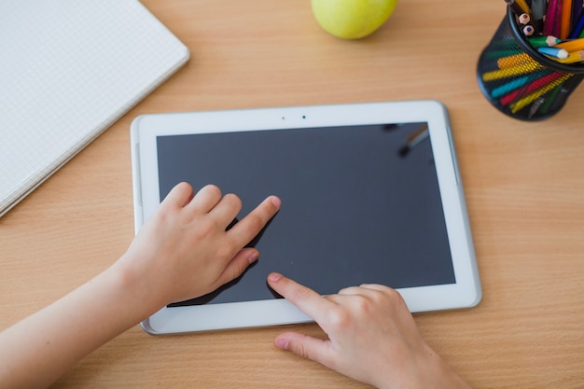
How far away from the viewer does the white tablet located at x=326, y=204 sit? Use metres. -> It's 0.634 metres away.
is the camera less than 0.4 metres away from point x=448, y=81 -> no
